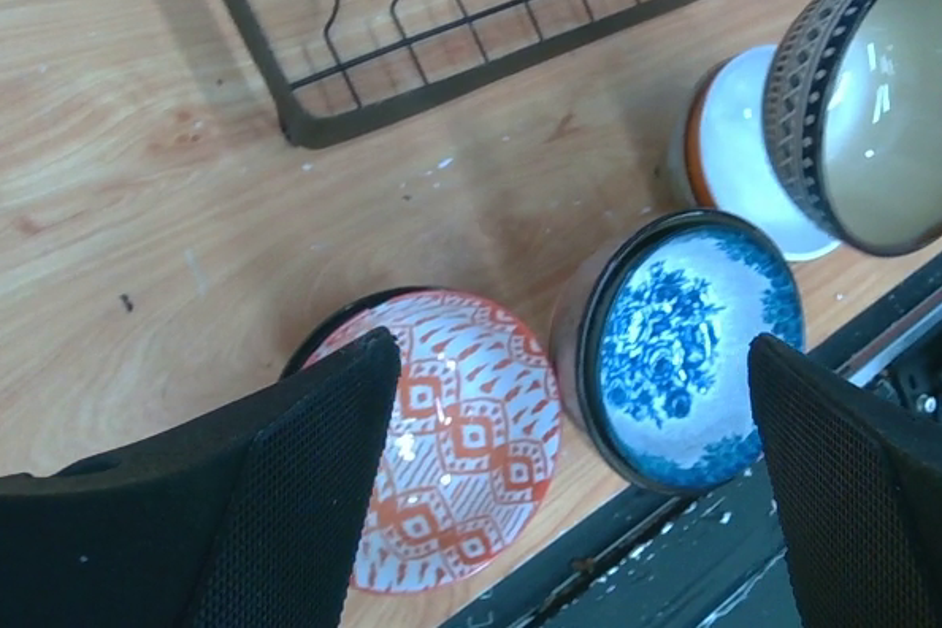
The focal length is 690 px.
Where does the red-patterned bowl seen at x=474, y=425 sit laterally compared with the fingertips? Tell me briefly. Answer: 4.6 cm to the left or so.
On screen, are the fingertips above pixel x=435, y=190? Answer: No.
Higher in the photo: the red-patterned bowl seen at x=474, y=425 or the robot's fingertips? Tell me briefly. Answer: In the photo, the robot's fingertips appear higher than the red-patterned bowl seen at x=474, y=425.
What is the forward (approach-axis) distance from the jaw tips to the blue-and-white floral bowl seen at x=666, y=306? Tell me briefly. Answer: Approximately 12.4 cm.
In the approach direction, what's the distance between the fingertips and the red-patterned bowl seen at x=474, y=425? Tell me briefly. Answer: I'd say 6.1 cm.
